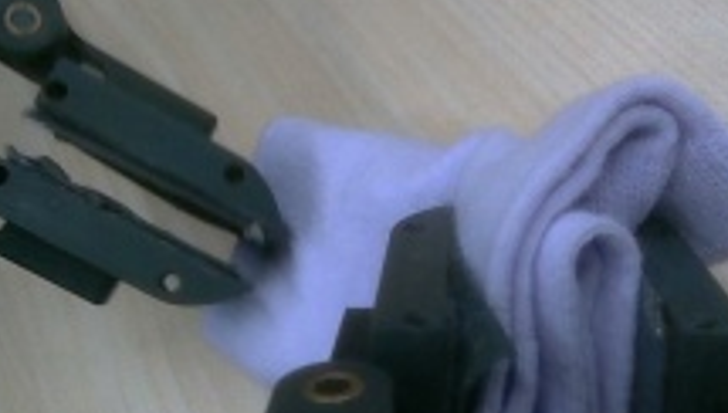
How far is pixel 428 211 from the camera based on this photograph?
9.8 centimetres

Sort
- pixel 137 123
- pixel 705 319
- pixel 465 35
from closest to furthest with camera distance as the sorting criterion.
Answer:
pixel 705 319, pixel 137 123, pixel 465 35

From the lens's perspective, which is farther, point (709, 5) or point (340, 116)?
point (340, 116)

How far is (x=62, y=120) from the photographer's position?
11.4 cm

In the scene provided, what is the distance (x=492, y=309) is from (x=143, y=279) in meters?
0.06

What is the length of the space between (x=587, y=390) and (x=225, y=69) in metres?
0.13

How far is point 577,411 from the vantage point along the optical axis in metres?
0.08

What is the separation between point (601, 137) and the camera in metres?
0.08

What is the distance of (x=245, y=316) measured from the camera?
12.7cm

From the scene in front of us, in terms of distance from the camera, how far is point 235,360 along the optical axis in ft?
0.47

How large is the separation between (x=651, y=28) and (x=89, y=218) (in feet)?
0.32

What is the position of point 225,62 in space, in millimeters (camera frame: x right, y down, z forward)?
(-32, -33, 178)

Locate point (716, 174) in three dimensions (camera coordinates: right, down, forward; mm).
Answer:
(42, -4, 84)

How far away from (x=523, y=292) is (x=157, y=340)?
0.335ft

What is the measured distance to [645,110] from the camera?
82 millimetres

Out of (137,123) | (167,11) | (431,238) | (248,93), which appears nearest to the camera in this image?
(431,238)

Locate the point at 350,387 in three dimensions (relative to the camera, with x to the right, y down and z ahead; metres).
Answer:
(-0.001, 0.016, 0.067)

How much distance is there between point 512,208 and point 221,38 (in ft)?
0.39

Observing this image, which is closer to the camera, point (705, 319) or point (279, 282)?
point (705, 319)

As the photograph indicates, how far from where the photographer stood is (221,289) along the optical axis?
11.6 centimetres

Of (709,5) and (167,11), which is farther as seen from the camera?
(167,11)

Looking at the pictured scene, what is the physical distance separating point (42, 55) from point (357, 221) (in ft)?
0.17

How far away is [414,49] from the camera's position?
0.500ft
